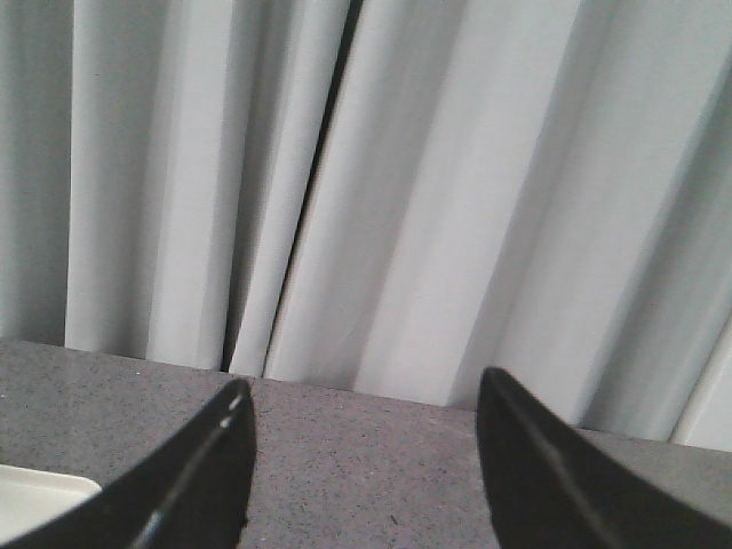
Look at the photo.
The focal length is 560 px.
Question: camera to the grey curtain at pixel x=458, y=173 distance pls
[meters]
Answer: 0.623 meters

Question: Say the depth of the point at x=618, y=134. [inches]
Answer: 24.1 inches

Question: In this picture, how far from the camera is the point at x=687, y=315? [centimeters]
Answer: 68.8 centimeters

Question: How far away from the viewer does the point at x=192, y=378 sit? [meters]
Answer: 0.669 meters

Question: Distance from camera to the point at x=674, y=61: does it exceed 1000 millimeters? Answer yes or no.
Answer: no

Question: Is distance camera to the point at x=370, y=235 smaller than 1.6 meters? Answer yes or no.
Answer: yes

